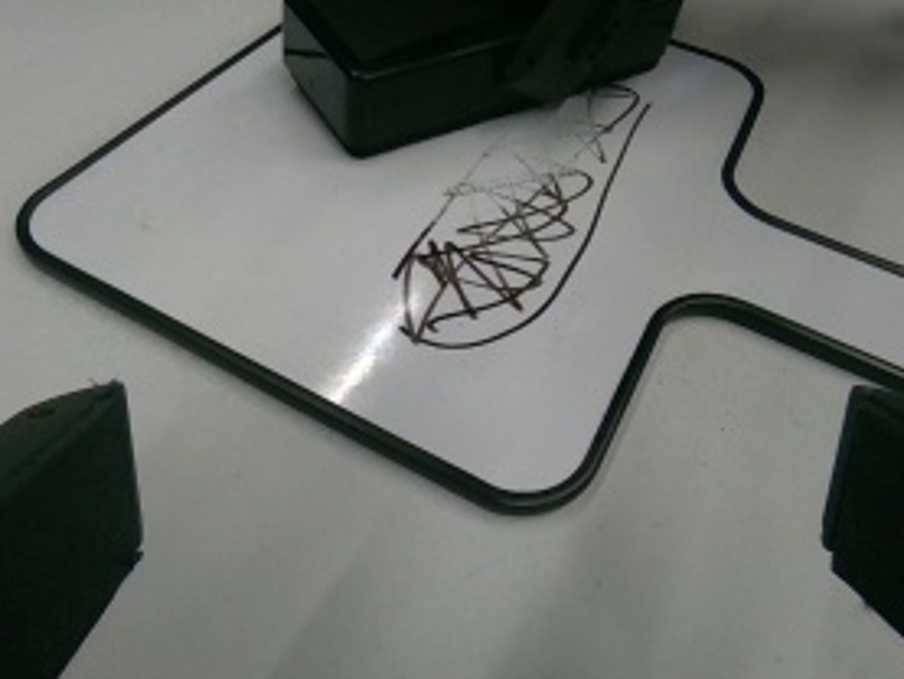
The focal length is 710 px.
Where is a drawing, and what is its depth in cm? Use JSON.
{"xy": [487, 266], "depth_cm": 18.7}
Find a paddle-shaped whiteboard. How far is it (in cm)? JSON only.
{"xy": [438, 285], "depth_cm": 18.2}
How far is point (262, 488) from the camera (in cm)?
14.8
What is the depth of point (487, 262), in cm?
18.8
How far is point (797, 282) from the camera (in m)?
0.191
